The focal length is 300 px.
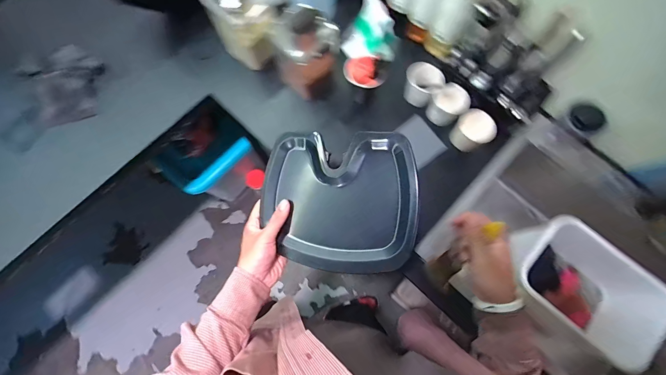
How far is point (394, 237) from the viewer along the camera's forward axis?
0.400 m

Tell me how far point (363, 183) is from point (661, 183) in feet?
2.186

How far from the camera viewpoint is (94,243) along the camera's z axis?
155.0cm

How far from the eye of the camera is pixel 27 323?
1467 mm

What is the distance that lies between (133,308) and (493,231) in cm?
170.4

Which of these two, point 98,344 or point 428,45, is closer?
point 428,45

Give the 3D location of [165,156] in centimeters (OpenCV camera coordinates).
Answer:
(-62.3, -11.3, 111.6)

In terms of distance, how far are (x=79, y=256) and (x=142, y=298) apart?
40.1 centimetres

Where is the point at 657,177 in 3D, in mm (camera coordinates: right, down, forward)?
(668, -22, 620)

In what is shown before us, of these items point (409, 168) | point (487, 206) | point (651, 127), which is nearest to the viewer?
point (409, 168)

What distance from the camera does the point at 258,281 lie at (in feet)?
1.435

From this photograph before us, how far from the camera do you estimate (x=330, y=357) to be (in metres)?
0.265

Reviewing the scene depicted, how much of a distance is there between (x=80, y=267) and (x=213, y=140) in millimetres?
1116

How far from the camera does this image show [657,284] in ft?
2.040

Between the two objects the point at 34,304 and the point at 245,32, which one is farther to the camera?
the point at 34,304

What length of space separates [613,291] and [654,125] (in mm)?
369

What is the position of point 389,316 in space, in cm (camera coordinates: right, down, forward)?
(27.2, 61.5, 143.9)

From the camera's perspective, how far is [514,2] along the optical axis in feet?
1.813

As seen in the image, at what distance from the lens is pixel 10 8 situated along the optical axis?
788mm

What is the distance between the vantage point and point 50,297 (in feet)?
4.927

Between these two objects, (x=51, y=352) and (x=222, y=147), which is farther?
(x=51, y=352)

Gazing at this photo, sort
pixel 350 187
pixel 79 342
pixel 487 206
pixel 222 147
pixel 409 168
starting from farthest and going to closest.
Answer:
pixel 79 342, pixel 222 147, pixel 487 206, pixel 350 187, pixel 409 168

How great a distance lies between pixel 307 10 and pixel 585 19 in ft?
1.525
